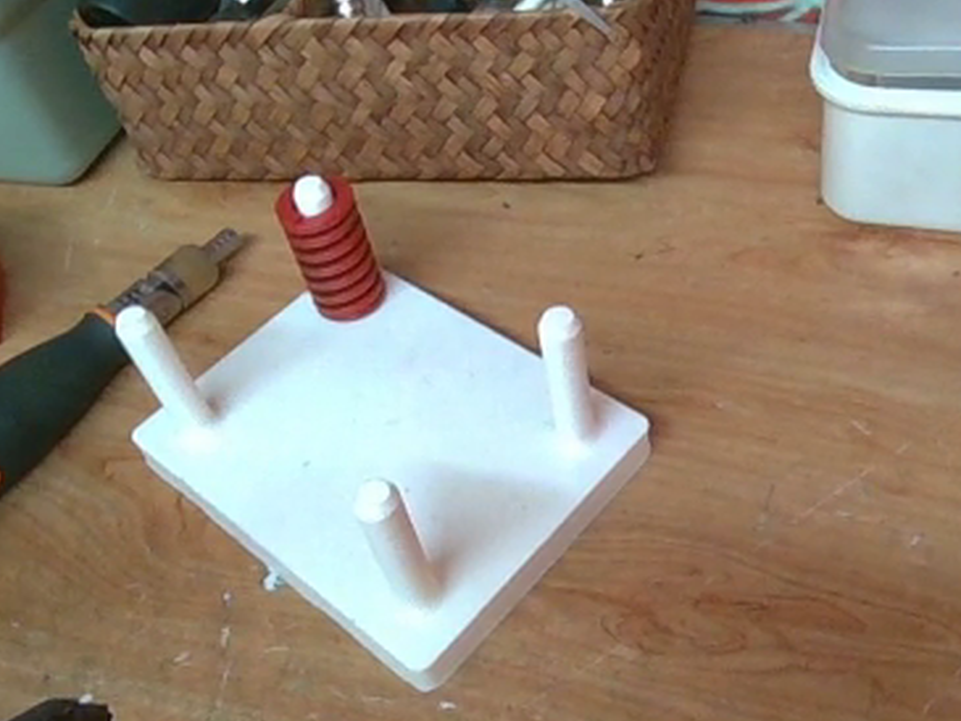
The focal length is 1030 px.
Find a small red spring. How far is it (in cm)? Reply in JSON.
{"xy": [333, 251], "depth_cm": 38.4}
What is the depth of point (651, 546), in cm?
34.8
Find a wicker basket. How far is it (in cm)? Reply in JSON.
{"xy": [390, 56], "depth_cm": 42.5}
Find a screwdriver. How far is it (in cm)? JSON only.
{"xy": [25, 409], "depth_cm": 38.5}
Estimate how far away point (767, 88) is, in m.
0.504
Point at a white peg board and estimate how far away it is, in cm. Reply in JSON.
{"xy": [390, 453], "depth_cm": 36.7}
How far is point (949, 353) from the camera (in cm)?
38.7
